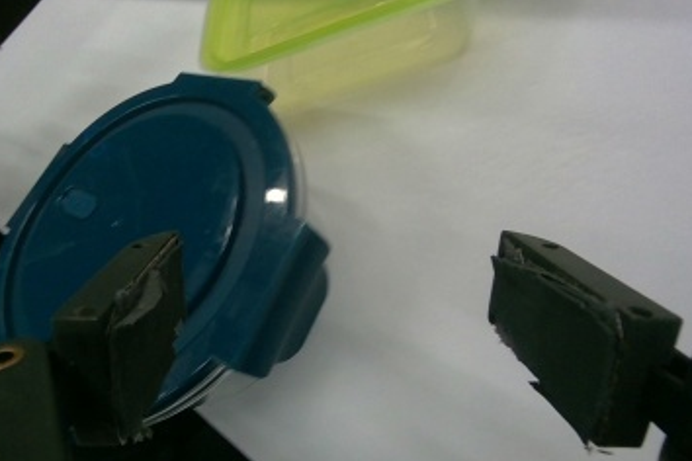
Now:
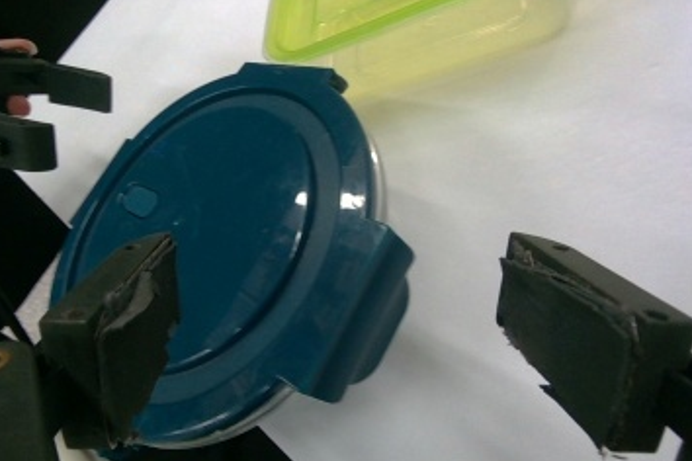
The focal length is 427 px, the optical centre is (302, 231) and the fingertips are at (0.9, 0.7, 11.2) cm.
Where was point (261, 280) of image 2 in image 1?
[200, 273]
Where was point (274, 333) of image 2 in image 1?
[208, 318]
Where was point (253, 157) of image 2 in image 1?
[188, 161]
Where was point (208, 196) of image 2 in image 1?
[146, 198]
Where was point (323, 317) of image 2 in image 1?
[250, 303]
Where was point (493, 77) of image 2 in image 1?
[406, 89]
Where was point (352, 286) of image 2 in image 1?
[275, 275]
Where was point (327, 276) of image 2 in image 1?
[254, 267]
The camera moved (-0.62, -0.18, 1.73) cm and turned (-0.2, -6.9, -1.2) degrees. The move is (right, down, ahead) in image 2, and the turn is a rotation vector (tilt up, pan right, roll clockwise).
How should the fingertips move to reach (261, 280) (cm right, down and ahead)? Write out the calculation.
Match in image 1: (200, 273)
Lens distortion: small
With the camera's turn undone = (200, 273) rotated by (0.2, 6.9, 1.2) degrees = (252, 269)
Parallax in y = 269 - 280 = -11 px
Pixels from centre = 269 - 231 = 38 px
Depth = (focal length * move down - pixels from centre * move ahead) / parallax = (427 * (-0.18) - 38 * 1.73) / (-11) = (-76.86 - 65.74) / (-11) = -142.6 / (-11) = 13.0 cm
Right of the camera = (x - centre x) * depth / focal length = (261 - 302) * 13.0 / 427 = -1.2 cm
Down from the camera = (y - centre y) * depth / focal length = (280 - 231) * 13.0 / 427 = 1.5 cm
From the fingertips = (right, down, depth) - fingertips = (-1.2, 1.5, 13.0) - (0.9, 0.7, 11.2) = (-2.1, 0.8, 1.8) cm
Between the fingers? maybe
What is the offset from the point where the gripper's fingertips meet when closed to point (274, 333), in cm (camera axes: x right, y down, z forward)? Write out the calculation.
Match in image 1: (208, 318)
Lens distortion: small, but the point shifts too little to triangulate reliably
Depth ≈ 11.9 cm
Right of the camera = (x - centre x) * depth / focal length = (274 - 302) * 11.9 / 427 = -0.8 cm
Down from the camera = (y - centre y) * depth / focal length = (333 - 231) * 11.9 / 427 = 2.8 cm
From the fingertips = (right, down, depth) - fingertips = (-0.8, 2.8, 11.9) - (0.9, 0.7, 11.2) = (-1.7, 2.1, 0.7) cm
Between the fingers? no
